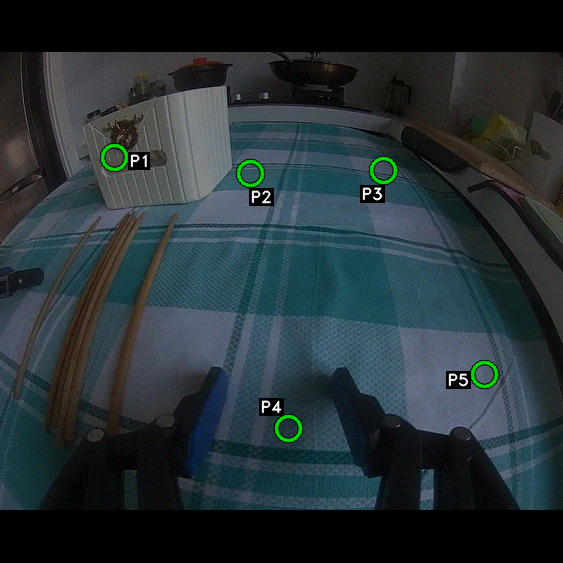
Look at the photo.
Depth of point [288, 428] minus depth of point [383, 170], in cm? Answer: -24.5 cm
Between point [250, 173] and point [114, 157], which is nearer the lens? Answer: point [114, 157]
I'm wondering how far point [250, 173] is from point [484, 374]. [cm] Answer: 33.4 cm
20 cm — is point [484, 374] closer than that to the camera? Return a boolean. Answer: true
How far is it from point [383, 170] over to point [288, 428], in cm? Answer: 38.3 cm
